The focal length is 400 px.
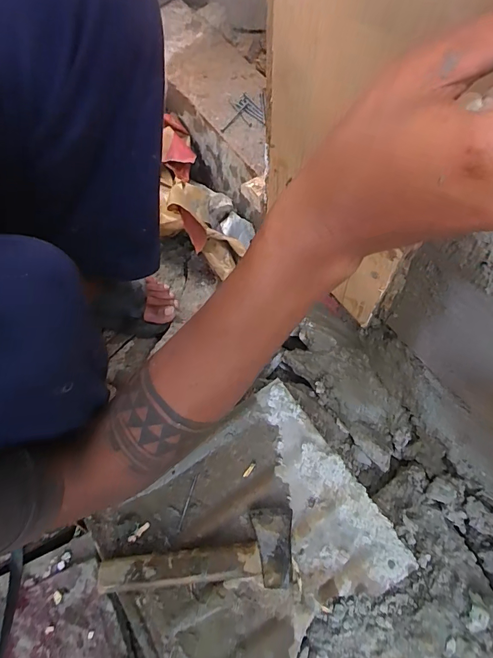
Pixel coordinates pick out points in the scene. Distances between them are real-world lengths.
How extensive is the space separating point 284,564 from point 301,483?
99mm

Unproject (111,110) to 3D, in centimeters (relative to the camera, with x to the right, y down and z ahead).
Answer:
(-12.9, -20.8, 37.9)

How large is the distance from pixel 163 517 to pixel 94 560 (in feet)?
0.376

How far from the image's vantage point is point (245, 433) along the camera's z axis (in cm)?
57.6

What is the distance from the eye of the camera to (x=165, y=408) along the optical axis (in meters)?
0.249

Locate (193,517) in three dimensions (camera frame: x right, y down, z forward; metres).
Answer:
(-0.072, 0.256, 0.540)

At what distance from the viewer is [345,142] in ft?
0.559

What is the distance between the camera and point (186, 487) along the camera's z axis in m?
0.560

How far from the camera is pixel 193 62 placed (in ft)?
2.501

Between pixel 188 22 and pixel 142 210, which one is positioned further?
pixel 188 22

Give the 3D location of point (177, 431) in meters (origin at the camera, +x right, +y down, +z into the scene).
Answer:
(-0.045, 0.066, 0.256)

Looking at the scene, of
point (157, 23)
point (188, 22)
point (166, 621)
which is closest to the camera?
point (157, 23)

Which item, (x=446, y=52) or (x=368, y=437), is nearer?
(x=446, y=52)

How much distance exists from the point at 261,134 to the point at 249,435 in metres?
0.502

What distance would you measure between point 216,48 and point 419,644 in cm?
101.4

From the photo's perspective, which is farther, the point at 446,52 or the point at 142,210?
the point at 142,210

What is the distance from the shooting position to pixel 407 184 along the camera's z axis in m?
0.157

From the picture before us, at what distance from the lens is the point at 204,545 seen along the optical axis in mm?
517

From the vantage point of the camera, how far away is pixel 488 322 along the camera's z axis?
1.127 ft

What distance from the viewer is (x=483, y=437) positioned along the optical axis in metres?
0.469

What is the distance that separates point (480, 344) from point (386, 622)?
14.75 inches

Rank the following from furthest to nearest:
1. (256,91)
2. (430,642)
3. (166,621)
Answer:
(256,91)
(166,621)
(430,642)

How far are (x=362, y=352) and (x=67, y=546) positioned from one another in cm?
51.2
